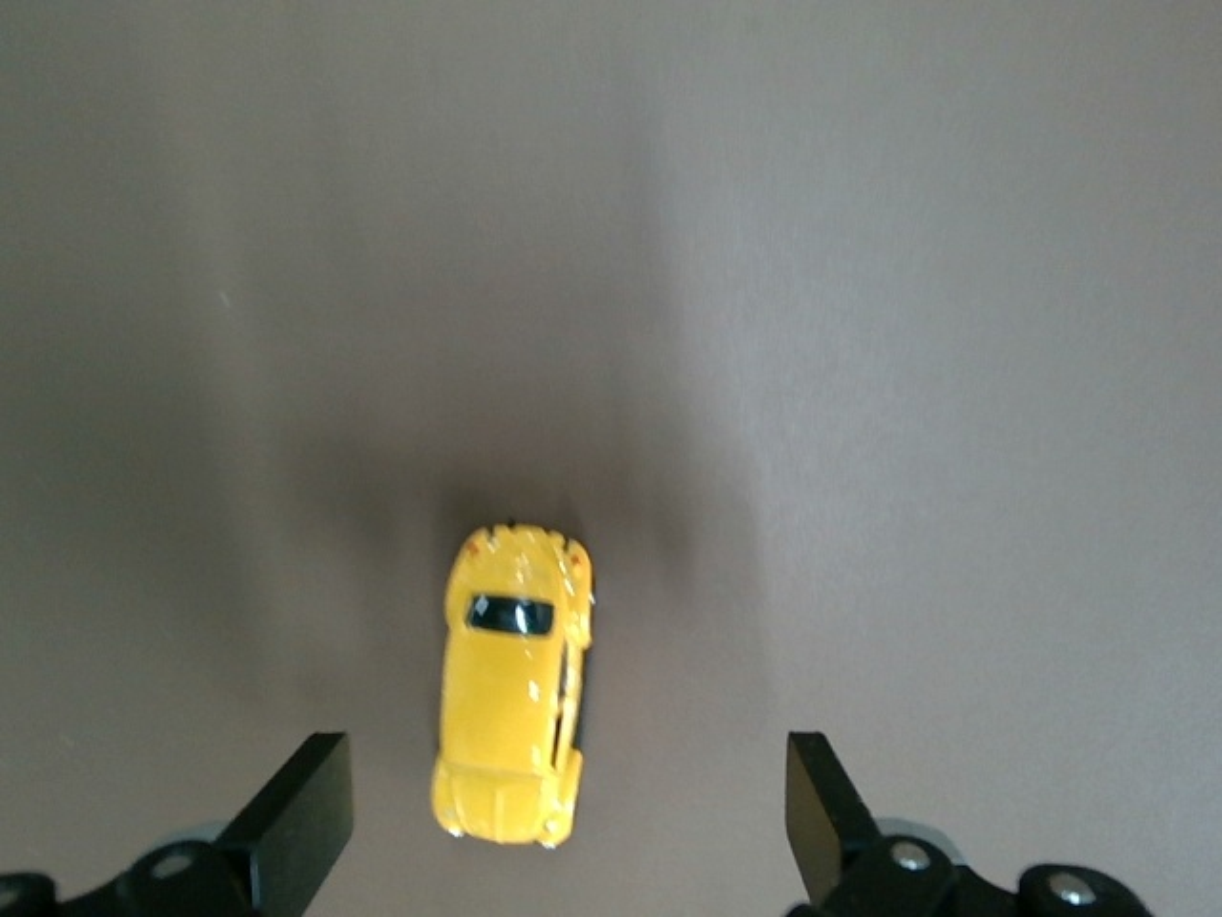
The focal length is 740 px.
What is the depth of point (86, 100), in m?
0.231
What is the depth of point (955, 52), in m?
0.212
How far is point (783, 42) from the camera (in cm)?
21.5
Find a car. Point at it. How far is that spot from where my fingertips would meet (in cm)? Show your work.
Where the fingertips would meet: pixel (570, 746), depth ≈ 16.4 cm
Car: pixel (512, 690), depth ≈ 21.4 cm
Forward = object depth - fingertip depth = 21.4 - 16.4 = 5.0 cm
Right of the fingertips ≈ -2.0 cm
Down from the fingertips ≈ 0.2 cm
Total distance = sqrt(forward^2 + right^2 + down^2) = sqrt(5.0^2 + (-2.0)^2 + 0.2^2) = 5.4 cm
